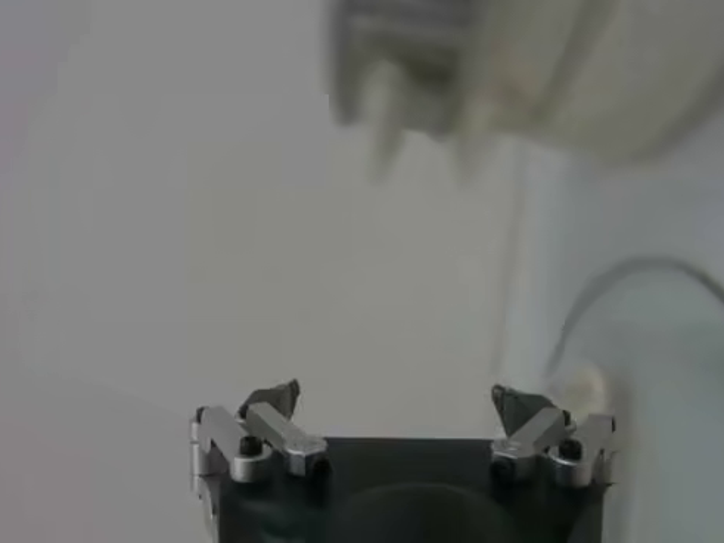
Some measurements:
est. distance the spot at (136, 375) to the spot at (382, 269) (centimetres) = 34.6
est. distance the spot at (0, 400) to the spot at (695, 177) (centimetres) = 78.1
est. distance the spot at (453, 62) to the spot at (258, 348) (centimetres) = 46.9
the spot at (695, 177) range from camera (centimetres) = 28.4
